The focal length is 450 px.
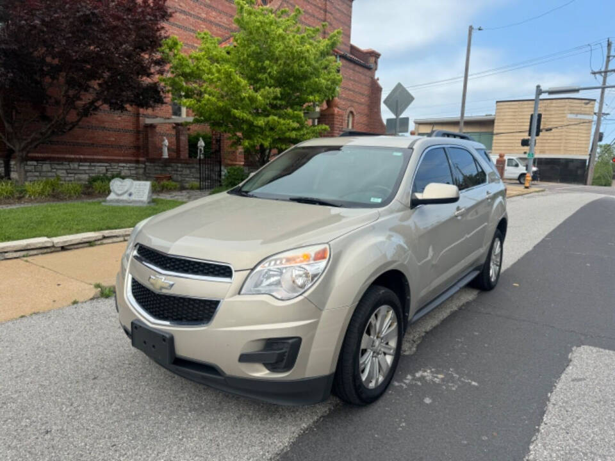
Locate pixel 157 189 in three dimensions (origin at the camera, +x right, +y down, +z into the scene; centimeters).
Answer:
(-482, -131, 1441)

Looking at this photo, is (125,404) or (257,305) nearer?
(257,305)

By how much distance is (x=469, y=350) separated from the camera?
12.7 ft

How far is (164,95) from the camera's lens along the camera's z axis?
15.1m

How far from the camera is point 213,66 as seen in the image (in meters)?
9.83

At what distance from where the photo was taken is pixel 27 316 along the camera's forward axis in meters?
4.29

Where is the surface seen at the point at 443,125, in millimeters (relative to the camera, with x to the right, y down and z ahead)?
(16031, -12410, 52875)

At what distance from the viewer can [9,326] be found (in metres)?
4.06

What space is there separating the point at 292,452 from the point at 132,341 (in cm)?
117

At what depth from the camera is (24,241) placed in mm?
6117

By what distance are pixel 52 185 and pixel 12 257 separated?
250 inches

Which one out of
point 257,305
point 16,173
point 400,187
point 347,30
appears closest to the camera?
point 257,305

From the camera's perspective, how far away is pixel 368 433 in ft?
8.80

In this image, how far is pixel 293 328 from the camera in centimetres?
240

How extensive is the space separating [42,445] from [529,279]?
5928 mm

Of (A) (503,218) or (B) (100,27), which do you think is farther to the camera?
(B) (100,27)

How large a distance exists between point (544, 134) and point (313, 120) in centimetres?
3794

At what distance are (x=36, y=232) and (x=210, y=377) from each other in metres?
5.63

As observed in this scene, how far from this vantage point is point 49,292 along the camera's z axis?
4.85 m

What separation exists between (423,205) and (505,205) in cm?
273

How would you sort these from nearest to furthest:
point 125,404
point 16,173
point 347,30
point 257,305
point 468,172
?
point 257,305 < point 125,404 < point 468,172 < point 16,173 < point 347,30

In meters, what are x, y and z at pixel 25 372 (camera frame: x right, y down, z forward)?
(-2.07, 1.04, 3.30)

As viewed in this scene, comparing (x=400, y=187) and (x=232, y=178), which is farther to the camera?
(x=232, y=178)
